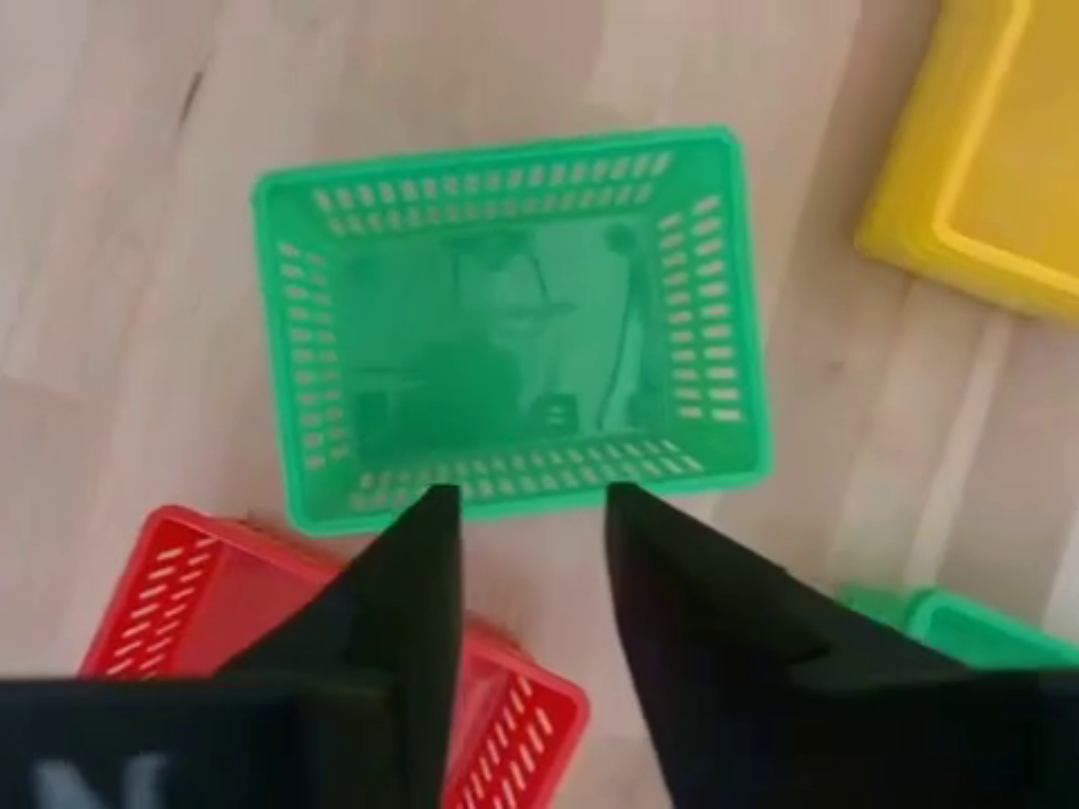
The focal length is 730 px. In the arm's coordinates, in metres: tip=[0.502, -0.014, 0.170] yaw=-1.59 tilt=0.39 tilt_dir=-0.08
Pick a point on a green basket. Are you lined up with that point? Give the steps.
Green basket: at (515, 358)
Where the gripper would land: (482, 466)
Error right in the picture ≈ 0.014 m
Error up in the picture ≈ 0.040 m
Picture right, in the arm's axes = (cos(yaw), sin(yaw)) = (cos(-1.59), sin(-1.59)) = (-0.019, -1.000)
Picture up, in the arm's axes = (-sin(yaw), cos(yaw)) = (1.000, -0.019)
Move = error right × picture right + error up × picture up = 0.014 × (-0.019, -1.000) + 0.040 × (1.000, -0.019) = (0.040, -0.015) m
Target = tip + move = (0.502, -0.014) + (0.040, -0.015) = (0.542, -0.029) m
Length of the move = √(0.040² + (-0.015)²) = 0.043 m
Lined up (within 0.02 m)? 0.043 ≥ 0.02, so no
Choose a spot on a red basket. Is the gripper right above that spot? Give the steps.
Red basket: at (216, 583)
Where the gripper would land: (482, 466)
Error right in the picture ≈ -0.098 m
Error up in the picture ≈ -0.044 m
Picture right, in the arm's axes = (cos(yaw), sin(yaw)) = (cos(-1.59), sin(-1.59)) = (-0.019, -1.000)
Picture up, in the arm's axes = (-sin(yaw), cos(yaw)) = (1.000, -0.019)
Move = error right × picture right + error up × picture up = -0.098 × (-0.019, -1.000) + (-0.044) × (1.000, -0.019) = (-0.042, 0.099) m
Target = tip + move = (0.502, -0.014) + (-0.042, 0.099) = (0.460, 0.085) m
Length of the move = √((-0.042)² + 0.099²) = 0.108 m
Lined up (within 0.02 m)? 0.108 ≥ 0.02, so no
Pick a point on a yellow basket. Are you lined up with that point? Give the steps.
Yellow basket: at (1026, 210)
Where the gripper would land: (482, 466)
Error right in the picture ≈ 0.204 m
Error up in the picture ≈ 0.095 m
Picture right, in the arm's axes = (cos(yaw), sin(yaw)) = (cos(-1.59), sin(-1.59)) = (-0.019, -1.000)
Picture up, in the arm's axes = (-sin(yaw), cos(yaw)) = (1.000, -0.019)
Move = error right × picture right + error up × picture up = 0.204 × (-0.019, -1.000) + 0.095 × (1.000, -0.019) = (0.091, -0.206) m
Target = tip + move = (0.502, -0.014) + (0.091, -0.206) = (0.593, -0.220) m
Length of the move = √(0.091² + (-0.206)²) = 0.225 m
Lined up (within 0.02 m)? 0.225 ≥ 0.02, so no
